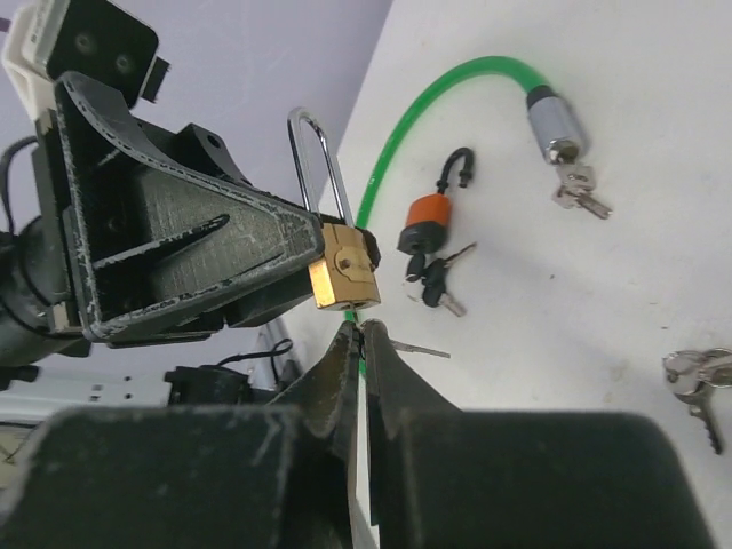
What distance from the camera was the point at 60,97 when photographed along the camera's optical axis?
160 mm

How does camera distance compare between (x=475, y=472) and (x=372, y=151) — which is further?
(x=372, y=151)

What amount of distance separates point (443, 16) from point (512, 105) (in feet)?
0.699

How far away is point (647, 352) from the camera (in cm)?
18.9

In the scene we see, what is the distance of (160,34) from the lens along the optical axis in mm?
614

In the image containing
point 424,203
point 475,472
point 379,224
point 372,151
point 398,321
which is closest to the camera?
point 475,472

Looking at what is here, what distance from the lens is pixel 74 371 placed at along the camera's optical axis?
43.9 centimetres

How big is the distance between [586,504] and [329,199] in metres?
0.634

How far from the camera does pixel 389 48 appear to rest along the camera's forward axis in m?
0.591

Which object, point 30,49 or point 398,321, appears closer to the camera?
point 30,49

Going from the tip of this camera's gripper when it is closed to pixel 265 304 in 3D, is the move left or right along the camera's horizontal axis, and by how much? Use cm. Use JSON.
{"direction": "left", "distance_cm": 4.0}

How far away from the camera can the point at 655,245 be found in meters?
0.199

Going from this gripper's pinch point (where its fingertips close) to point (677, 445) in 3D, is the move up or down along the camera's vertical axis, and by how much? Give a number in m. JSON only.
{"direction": "down", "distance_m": 0.047}

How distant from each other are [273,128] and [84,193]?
1.941ft

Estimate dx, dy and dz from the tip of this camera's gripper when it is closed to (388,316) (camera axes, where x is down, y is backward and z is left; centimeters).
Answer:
(1.7, -25.0, -2.0)

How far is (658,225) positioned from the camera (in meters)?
0.200

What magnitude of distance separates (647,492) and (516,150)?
0.301 m

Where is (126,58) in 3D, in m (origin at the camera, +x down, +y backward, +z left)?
(-0.101, -0.204, 0.112)

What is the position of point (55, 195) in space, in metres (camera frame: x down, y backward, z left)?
(-0.030, -0.161, 0.114)

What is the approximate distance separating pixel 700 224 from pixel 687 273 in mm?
21

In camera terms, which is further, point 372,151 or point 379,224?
point 372,151

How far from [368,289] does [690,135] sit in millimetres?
168

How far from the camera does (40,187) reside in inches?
6.50

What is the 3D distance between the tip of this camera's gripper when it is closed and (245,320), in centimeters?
6.3

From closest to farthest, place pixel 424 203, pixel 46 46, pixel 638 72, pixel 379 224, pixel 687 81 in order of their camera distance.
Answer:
1. pixel 46 46
2. pixel 687 81
3. pixel 638 72
4. pixel 424 203
5. pixel 379 224

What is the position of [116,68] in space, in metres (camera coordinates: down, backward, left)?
(-0.097, -0.203, 0.116)

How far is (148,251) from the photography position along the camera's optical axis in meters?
0.146
